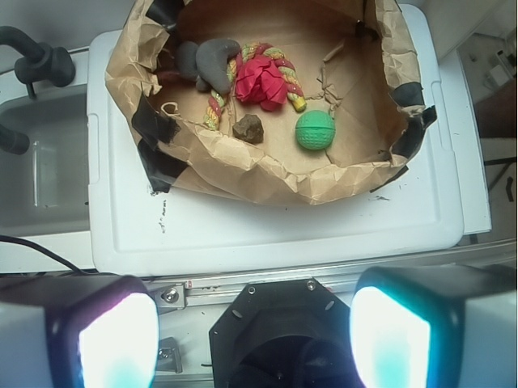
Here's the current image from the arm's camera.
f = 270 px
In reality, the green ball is 0.039 m wide.
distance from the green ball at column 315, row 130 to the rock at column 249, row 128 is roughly 0.064 m
